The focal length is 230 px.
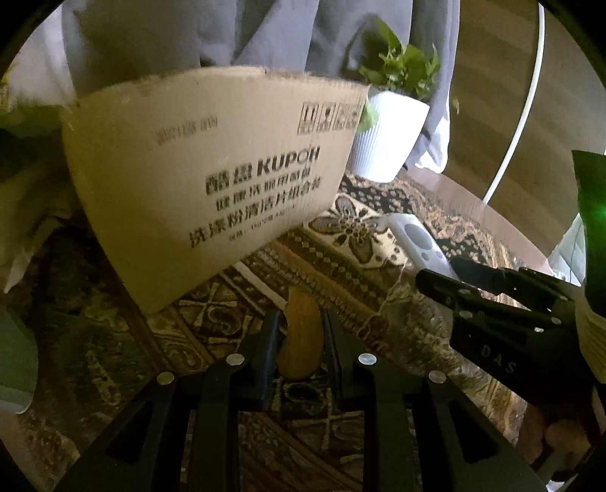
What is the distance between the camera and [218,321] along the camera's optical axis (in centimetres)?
15.9

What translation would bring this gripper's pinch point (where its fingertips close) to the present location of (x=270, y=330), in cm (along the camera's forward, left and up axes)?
(-3.8, 1.2, 0.5)

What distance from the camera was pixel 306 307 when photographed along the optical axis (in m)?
0.121

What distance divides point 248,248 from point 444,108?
1.830 feet

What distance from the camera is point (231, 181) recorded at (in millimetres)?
133

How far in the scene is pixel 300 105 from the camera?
0.129 meters

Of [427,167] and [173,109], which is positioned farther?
[427,167]

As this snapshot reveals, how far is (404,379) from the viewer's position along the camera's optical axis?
66 mm

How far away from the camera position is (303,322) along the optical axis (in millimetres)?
113

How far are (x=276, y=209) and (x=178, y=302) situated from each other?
0.362 feet

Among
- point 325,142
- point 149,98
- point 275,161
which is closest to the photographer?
point 149,98

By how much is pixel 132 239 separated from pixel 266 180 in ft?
0.320

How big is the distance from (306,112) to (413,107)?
22.4 centimetres

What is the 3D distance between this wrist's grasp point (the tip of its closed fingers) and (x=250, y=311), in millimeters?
55

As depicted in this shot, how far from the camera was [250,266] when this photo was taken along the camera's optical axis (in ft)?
0.655

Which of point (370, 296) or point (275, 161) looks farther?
point (370, 296)

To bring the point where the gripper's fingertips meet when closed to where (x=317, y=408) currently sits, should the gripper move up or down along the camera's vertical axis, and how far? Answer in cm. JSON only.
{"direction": "down", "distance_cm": 6.2}

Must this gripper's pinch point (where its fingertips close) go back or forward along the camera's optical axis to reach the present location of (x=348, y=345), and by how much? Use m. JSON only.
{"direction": "back", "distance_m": 0.047}

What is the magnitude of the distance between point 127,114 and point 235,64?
0.239 metres

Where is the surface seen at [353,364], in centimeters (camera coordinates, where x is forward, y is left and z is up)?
(7.3, -1.8, -3.7)

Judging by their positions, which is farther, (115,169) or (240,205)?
(240,205)

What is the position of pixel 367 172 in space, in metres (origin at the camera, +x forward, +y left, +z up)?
(0.355, -0.110, 0.140)

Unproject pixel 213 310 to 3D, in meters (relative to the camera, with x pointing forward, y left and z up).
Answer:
(0.165, 0.066, -0.041)

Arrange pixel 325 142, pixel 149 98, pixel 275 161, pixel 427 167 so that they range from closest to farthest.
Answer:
pixel 149 98
pixel 275 161
pixel 325 142
pixel 427 167

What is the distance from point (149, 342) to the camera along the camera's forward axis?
0.444 feet

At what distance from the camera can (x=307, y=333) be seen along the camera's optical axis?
109 mm

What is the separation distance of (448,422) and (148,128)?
0.484 feet
